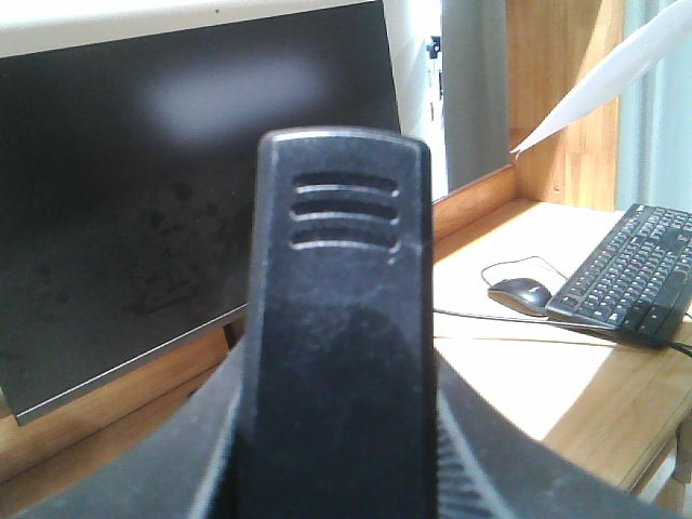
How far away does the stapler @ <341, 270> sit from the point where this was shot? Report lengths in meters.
Around 0.086 m.

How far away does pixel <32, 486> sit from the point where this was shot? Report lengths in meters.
Around 0.653 m.

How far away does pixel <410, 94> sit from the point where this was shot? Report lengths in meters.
Around 1.333 m.

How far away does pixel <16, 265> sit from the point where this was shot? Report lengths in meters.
Around 0.487 m.

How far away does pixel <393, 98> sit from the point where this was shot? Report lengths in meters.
Around 0.721 m.

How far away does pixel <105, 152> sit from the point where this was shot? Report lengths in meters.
Around 0.513 m.

